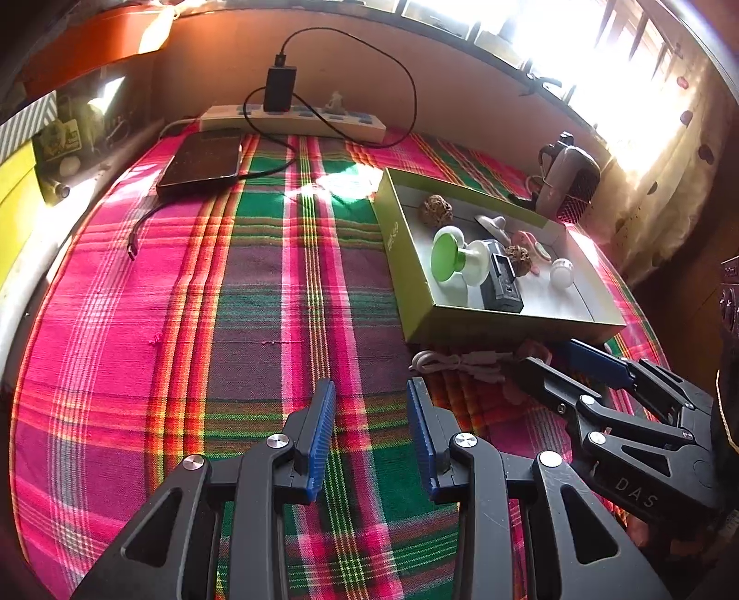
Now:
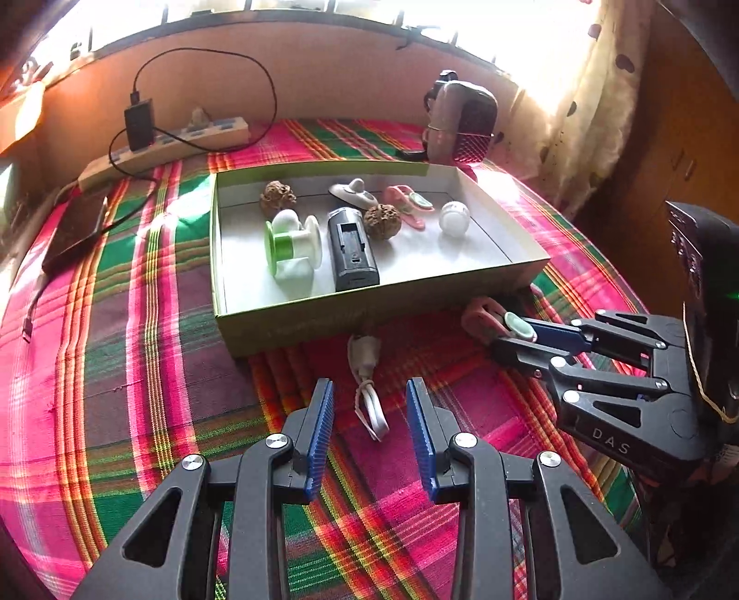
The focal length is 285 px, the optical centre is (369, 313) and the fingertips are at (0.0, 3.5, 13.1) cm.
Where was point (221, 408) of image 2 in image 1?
[393, 386]
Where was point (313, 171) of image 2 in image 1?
[466, 196]
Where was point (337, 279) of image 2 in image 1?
[489, 300]
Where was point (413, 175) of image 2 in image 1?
[533, 225]
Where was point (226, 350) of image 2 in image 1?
[400, 334]
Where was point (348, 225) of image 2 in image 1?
[500, 257]
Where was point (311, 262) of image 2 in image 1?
[467, 279]
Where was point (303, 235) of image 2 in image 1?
[475, 255]
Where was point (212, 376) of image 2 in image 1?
[386, 355]
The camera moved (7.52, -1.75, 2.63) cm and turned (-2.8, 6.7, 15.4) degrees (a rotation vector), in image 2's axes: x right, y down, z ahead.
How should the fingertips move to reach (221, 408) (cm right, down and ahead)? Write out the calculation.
Match in image 1: (393, 386)
Lens distortion: too large to triangulate
Depth by eye ~ 11.8 cm
Right of the camera ~ -7.1 cm
Down from the camera ~ 4.5 cm
Offset = (right, down, depth) - fingertips = (-7.1, 4.5, 11.8) - (0.0, 3.5, 13.1) = (-7.1, 1.0, -1.3) cm
Would the fingertips close on that exact spot? no
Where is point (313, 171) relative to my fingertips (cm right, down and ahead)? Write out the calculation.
Match in image 1: (466, 196)
Lens distortion: too large to triangulate
Depth by eye ~ 21.5 cm
Right of the camera ~ -4.7 cm
Down from the camera ~ -12.0 cm
Offset = (right, down, depth) - fingertips = (-4.7, -12.0, 21.5) - (0.0, 3.5, 13.1) = (-4.7, -15.5, 8.4) cm
Would the fingertips close on that exact spot? no
